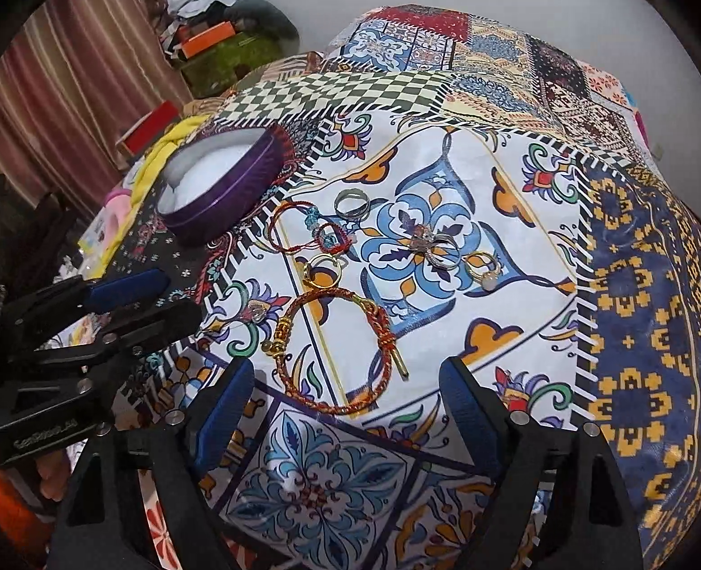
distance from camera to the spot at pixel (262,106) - 24.7 centimeters
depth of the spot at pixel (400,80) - 20.3 centimeters
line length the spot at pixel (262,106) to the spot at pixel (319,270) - 22.6 centimeters
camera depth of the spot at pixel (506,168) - 14.5 centimeters
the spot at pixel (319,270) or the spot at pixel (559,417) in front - The spot at pixel (559,417)
